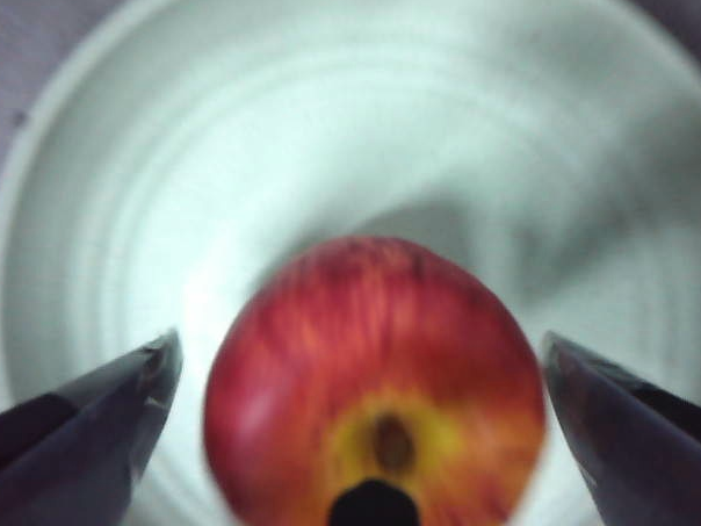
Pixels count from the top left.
Q: How far is the apple from where the fingertips are? Report lengths in cm.
A: About 5.0 cm
Q: how much do we shift the wrist sideways to center the fingers on the plate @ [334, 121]
Report lengths in cm.
A: Left by 0.8 cm
Q: How far does the TCP still need to travel forward to reach the level of the plate? Report lengths in cm.
A: About 3.2 cm
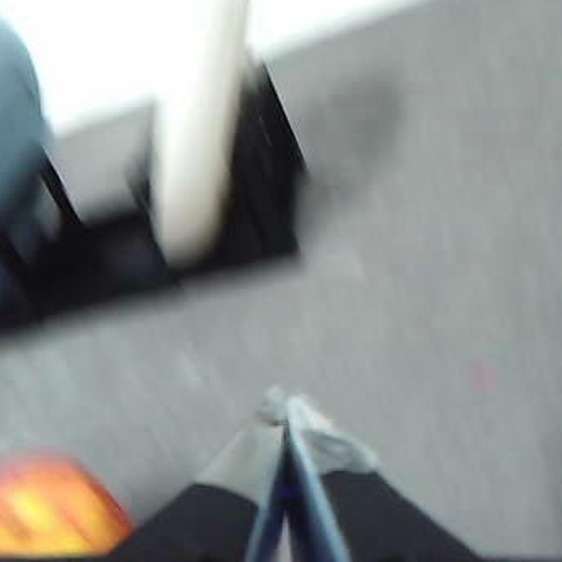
Q: How far is the apple @ [30, 509] from where the fingertips are? Report lengths in cm.
A: About 16.9 cm
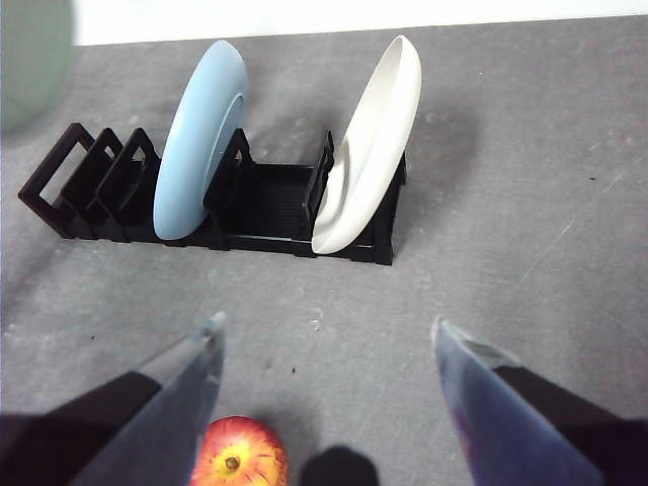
Q: How far is the apple @ [239, 452] from where the fingertips are? Report lengths in cm.
A: About 22.4 cm
